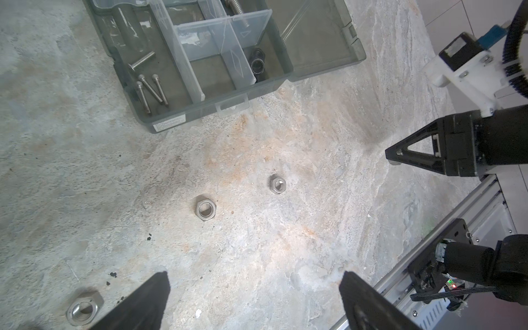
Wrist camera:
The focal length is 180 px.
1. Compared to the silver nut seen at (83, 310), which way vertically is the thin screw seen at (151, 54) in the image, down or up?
up
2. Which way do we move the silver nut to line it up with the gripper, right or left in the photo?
right
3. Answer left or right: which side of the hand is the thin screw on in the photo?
left
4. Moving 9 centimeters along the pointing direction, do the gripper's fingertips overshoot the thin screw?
no
